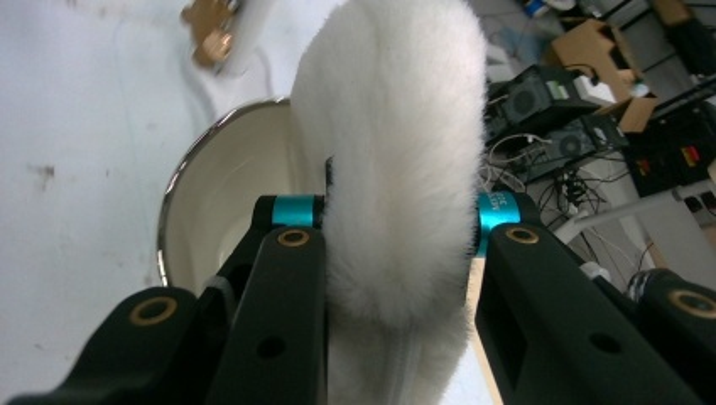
Operator: Depth-wise, pixel column 213, row 19 or pixel column 374, row 164: which comes first?
Robot: Pixel column 374, row 164 sits closer.
Operator: Check whether the distance from the camera to pixel column 417, row 188 exceeds 46 millimetres. Yes or no?
Robot: Yes.
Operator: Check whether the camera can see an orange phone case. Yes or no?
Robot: No.
Operator: i need the depth for the fluffy white pouch at pixel column 392, row 161
Robot: About 83 millimetres.
